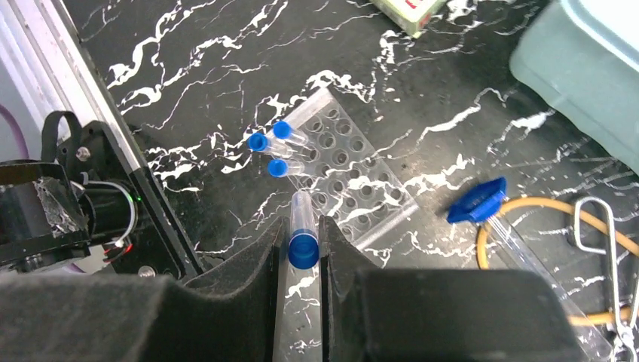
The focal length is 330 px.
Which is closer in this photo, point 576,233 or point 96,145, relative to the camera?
point 576,233

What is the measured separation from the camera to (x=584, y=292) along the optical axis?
285 millimetres

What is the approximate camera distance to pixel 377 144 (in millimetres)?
311

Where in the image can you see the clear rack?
[354, 177]

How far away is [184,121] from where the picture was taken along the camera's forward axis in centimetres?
34.2

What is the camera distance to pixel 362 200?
313 mm

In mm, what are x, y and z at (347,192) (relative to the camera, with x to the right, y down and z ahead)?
(26, 8, 316)

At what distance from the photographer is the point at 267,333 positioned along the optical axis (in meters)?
0.091

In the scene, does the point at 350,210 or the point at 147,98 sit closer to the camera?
the point at 350,210

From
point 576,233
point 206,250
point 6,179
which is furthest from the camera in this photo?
point 206,250

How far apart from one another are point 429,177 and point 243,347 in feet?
0.886

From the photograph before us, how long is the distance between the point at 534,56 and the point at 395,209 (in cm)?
16.2

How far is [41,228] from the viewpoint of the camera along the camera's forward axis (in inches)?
9.03

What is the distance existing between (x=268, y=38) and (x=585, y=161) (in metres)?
0.313

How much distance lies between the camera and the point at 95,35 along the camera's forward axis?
35.8 cm

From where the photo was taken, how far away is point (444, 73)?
0.300 meters

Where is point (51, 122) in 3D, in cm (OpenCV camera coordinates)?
(-24.8, -5.7, 29.8)

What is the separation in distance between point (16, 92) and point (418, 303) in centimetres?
51.5
